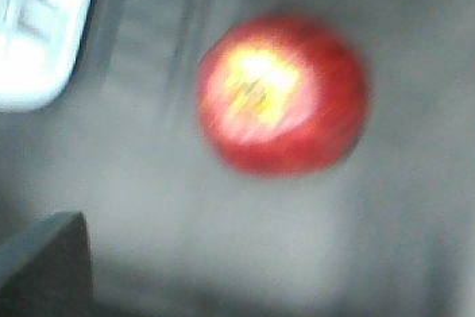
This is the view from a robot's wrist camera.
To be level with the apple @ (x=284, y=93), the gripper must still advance 0.132 m.
